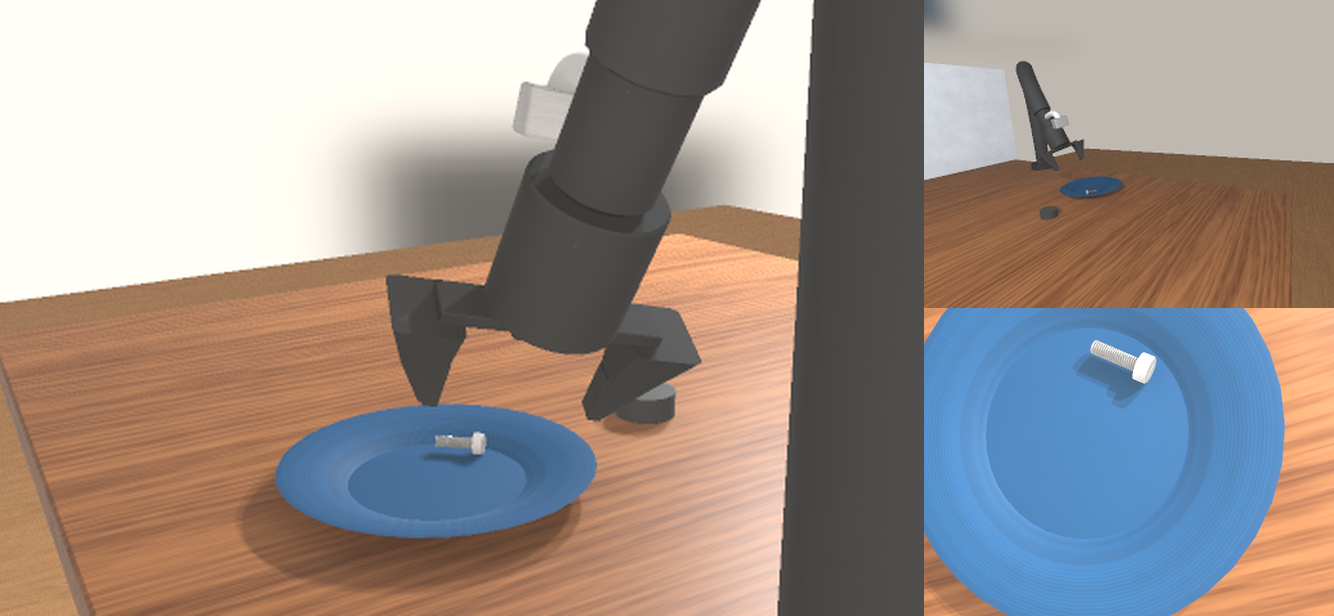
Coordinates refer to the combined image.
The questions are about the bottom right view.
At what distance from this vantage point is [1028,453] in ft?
0.585

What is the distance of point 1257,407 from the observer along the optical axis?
0.151 metres

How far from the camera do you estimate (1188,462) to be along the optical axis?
0.536ft

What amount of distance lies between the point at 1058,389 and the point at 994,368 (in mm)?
31

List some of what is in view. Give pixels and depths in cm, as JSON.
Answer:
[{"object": "bolt", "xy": [1127, 361], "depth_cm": 16.1}, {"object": "plate", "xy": [1088, 444], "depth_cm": 17.3}]

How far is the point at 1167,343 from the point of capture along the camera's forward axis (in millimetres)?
163

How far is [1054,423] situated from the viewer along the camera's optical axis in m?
0.176

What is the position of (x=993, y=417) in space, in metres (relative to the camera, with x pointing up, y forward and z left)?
(0.020, 0.182, 0.060)

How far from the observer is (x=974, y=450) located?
0.594 feet

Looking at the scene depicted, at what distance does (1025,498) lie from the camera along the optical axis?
0.178 metres

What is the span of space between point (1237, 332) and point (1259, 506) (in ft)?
0.214

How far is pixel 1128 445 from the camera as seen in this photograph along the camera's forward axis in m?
0.169

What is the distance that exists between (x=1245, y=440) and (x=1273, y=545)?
0.142 feet

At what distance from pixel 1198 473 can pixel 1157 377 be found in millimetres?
43

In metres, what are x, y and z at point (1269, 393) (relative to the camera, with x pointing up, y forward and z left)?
(0.025, 0.149, -0.051)
